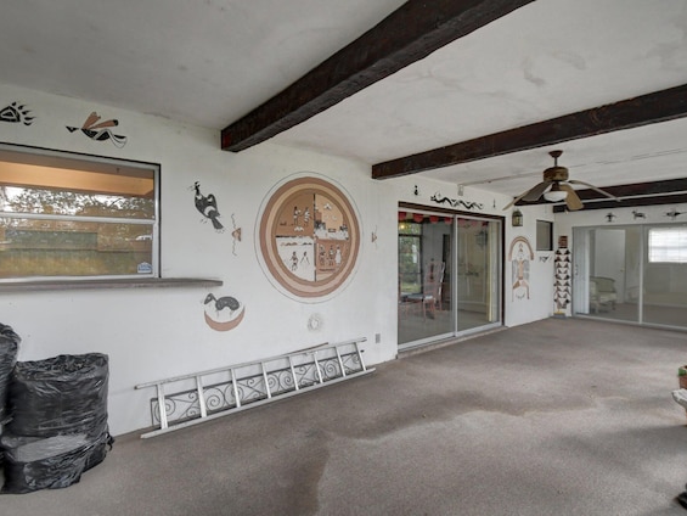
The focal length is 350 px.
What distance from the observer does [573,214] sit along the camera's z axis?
804 cm

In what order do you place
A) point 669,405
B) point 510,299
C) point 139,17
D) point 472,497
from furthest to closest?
point 510,299 > point 669,405 > point 472,497 > point 139,17

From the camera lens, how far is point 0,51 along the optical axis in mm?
2078

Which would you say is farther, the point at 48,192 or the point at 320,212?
the point at 320,212

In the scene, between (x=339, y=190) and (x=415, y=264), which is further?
(x=415, y=264)

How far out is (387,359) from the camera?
15.8 feet

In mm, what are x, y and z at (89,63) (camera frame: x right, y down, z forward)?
(-1576, -1204, 2201)

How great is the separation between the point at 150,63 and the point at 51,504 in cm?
270

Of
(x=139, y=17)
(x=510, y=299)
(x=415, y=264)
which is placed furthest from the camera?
(x=510, y=299)

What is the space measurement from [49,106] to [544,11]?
10.8ft

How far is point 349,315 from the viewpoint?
442cm

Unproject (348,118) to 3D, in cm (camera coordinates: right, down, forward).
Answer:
(5, -122, 307)

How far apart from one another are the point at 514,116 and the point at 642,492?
2824 mm

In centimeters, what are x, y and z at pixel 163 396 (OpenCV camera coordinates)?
(-154, 118, 303)

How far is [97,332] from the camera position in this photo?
279cm

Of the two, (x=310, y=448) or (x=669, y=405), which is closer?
(x=310, y=448)

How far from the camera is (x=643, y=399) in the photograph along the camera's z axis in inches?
139

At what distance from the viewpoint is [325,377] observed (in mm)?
4073

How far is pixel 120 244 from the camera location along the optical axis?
9.84 ft

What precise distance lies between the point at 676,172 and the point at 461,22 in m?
5.58

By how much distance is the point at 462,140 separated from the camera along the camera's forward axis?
3650mm

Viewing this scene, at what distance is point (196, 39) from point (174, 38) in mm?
115

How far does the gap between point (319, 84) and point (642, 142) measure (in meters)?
3.61
